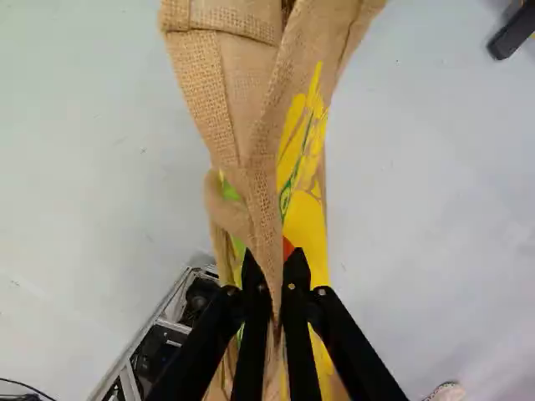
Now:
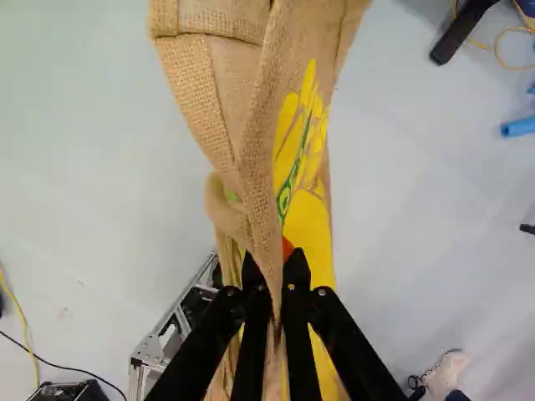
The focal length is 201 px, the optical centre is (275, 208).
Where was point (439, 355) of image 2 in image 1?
[435, 387]
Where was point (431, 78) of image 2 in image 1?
[486, 74]
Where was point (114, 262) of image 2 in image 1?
[59, 264]
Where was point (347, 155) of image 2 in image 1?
[373, 157]
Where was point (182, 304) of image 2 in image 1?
[135, 357]
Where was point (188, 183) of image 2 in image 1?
[164, 170]
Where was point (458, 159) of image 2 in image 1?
[498, 178]
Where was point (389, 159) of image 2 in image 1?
[422, 167]
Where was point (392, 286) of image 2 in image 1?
[400, 314]
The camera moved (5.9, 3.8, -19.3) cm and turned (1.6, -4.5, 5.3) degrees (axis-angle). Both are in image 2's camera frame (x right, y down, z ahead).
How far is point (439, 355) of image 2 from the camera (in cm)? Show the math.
Same point in image 1: (435, 387)
Lens distortion: too large to triangulate
Depth by eye ≈ 106.3 cm
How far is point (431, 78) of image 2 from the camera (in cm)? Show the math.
Same point in image 1: (486, 74)
Lens distortion: too large to triangulate
Depth by eye ≈ 72.8 cm
